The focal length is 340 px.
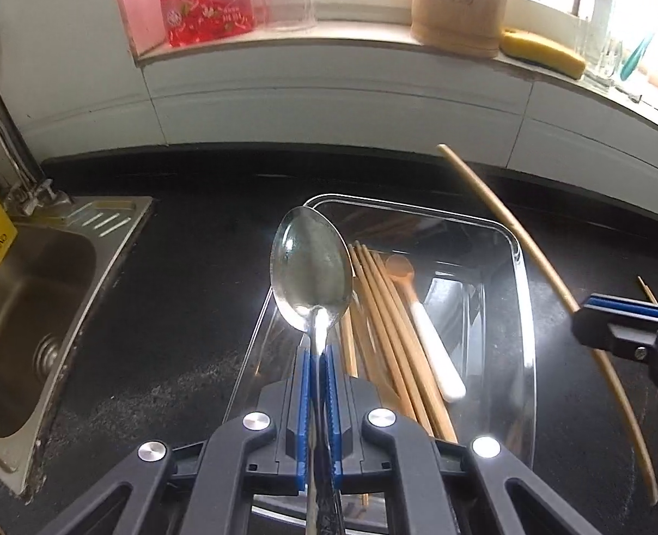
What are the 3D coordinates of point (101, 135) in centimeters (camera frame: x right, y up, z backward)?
(-34.4, 20.3, -39.5)

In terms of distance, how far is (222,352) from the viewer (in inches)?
10.53

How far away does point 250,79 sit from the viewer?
0.32 m

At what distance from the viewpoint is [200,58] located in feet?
0.98

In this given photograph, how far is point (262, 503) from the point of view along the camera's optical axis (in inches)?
6.31

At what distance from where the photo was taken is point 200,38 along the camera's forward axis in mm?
290

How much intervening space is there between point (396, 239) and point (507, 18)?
298 millimetres

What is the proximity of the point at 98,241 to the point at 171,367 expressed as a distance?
211mm

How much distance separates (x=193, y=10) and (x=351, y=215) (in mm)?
287

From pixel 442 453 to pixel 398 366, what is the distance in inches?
7.08

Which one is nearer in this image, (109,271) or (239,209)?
(109,271)

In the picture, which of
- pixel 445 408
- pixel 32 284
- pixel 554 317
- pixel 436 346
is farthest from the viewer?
pixel 32 284

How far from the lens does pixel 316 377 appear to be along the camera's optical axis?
109 mm

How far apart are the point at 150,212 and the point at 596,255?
57.0 centimetres

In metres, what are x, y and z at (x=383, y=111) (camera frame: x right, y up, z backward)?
(0.060, 0.169, -0.334)

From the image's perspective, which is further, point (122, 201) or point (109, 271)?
point (122, 201)

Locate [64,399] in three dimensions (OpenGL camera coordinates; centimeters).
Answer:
(-25.3, -12.7, -22.8)

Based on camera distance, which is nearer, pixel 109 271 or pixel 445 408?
pixel 445 408

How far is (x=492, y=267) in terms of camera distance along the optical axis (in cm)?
30.5

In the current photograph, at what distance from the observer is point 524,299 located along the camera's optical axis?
24.3 cm

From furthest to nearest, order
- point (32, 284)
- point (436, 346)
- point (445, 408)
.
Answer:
point (32, 284)
point (436, 346)
point (445, 408)

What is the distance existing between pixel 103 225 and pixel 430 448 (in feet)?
1.45

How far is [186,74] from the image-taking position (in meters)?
0.32
